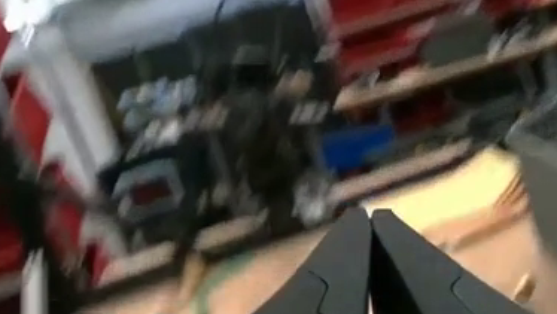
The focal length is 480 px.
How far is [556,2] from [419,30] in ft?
3.243

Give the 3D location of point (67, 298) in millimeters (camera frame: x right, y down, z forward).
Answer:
(-322, 217, 775)

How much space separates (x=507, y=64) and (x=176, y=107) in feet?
6.870

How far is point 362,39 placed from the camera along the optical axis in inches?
139.62

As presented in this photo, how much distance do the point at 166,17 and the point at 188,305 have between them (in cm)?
323.8

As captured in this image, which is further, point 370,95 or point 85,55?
point 85,55

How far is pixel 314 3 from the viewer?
3594mm

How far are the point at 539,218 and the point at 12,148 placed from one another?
2.285 ft

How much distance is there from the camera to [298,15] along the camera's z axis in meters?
3.601

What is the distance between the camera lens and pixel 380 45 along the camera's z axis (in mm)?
3543

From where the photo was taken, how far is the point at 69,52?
3.566 m

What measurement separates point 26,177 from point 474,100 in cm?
287.6

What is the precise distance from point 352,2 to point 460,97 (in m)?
1.145

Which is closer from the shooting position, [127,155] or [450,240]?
[450,240]

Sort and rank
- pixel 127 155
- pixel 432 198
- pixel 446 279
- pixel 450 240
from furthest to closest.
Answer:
pixel 127 155
pixel 432 198
pixel 450 240
pixel 446 279

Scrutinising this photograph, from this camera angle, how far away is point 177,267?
0.793m

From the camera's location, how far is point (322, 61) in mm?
3579

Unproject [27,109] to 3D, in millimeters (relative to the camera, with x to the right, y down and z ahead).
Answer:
(-894, -172, 1800)

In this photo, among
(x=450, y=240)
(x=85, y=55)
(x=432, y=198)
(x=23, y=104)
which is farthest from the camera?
(x=85, y=55)

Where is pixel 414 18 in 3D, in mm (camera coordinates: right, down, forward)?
(1041, -1056, 3554)

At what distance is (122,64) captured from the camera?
358.2 centimetres

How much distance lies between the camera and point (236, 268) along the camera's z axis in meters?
0.729

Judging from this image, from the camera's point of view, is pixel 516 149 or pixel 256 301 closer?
pixel 516 149
